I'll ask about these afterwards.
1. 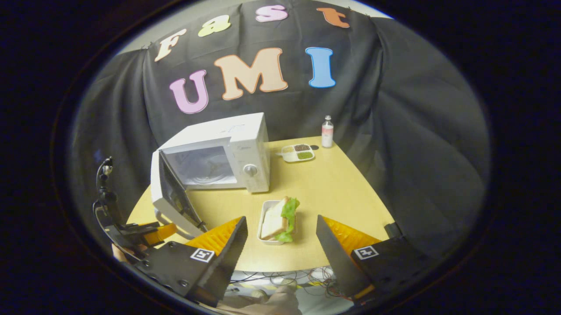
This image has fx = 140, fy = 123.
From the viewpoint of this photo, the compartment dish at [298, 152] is 0.712 m away.
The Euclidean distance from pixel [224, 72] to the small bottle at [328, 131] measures 0.666 m.
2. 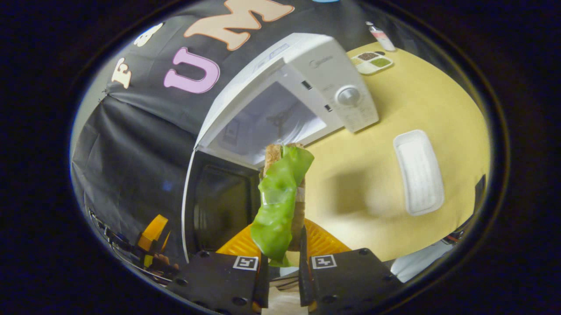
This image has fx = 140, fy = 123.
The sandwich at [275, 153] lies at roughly 0.135 m from the camera.
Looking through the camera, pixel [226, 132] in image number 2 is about 0.437 m away.
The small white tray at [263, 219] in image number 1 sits 0.392 m from the camera.
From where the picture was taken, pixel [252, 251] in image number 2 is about 0.079 m away.
